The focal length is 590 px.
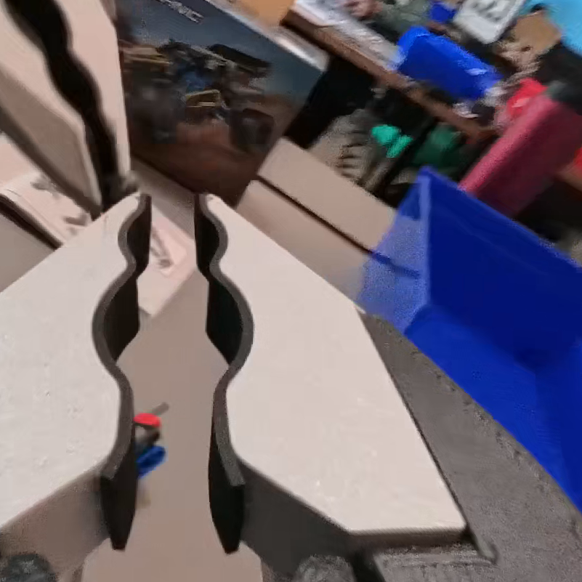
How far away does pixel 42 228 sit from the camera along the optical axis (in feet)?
1.103

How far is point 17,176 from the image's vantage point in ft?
1.206

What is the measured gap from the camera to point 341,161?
2.081 m

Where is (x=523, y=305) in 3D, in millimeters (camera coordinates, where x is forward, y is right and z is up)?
(601, 206, -9)

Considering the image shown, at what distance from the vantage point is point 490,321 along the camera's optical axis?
611 millimetres

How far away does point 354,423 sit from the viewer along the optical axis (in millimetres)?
80

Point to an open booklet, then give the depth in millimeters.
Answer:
(3,180), 357 millimeters

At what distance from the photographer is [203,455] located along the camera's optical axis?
299 mm

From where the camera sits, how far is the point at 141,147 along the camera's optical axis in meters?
0.480

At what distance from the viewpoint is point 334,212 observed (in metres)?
0.650

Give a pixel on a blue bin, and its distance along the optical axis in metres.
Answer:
(570, 384), 0.564 metres
